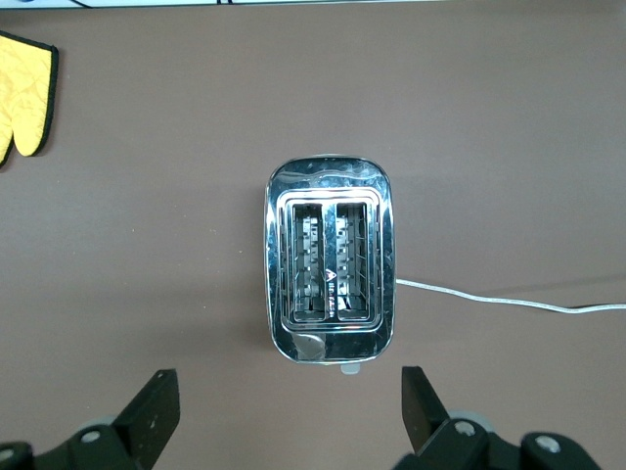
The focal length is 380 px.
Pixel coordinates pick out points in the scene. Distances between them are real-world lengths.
[INFO] range the spot at pixel [361, 417] to the spot at pixel [330, 21]: 66.2 centimeters.
[INFO] d(the spot at pixel [22, 83], the spot at pixel [49, 73]): 4.4 centimeters.
[INFO] the spot at pixel [120, 326] depth (from camera): 63.1 centimeters.
[INFO] dist the spot at pixel [120, 326] to the spot at pixel [470, 42]: 75.0 centimeters.
[INFO] the spot at pixel [49, 73] camera range: 60.3 centimeters.
[INFO] the spot at pixel [22, 83] depth (from camera): 60.2 centimeters.
[INFO] the spot at pixel [361, 417] depth (from camera): 63.5 centimeters.
[INFO] the spot at pixel [330, 21] observed depth: 61.9 centimeters.
